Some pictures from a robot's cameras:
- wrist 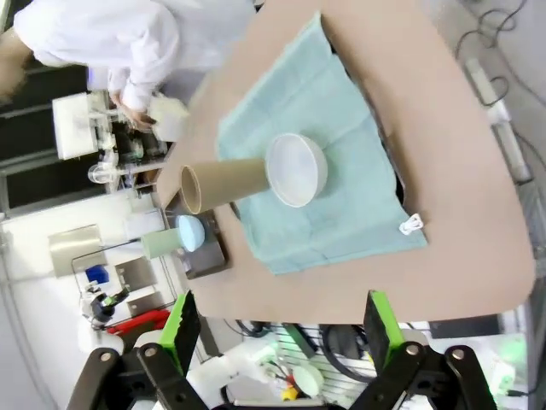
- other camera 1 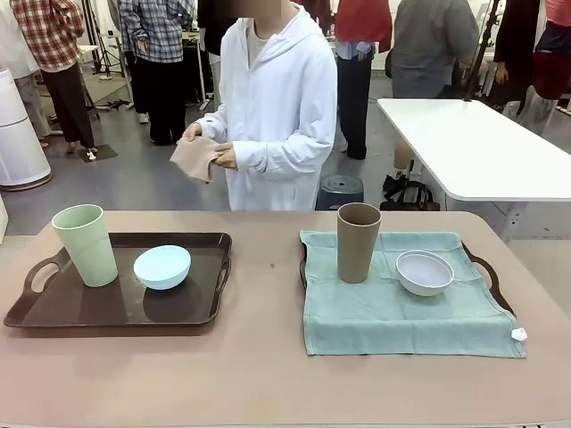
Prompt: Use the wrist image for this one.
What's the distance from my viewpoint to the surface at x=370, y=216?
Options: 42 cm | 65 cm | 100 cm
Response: 42 cm

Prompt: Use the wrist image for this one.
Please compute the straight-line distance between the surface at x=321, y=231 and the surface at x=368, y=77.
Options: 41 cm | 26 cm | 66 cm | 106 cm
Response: 26 cm

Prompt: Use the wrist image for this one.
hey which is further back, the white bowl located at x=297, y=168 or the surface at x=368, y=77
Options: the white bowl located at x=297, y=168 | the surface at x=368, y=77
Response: the white bowl located at x=297, y=168

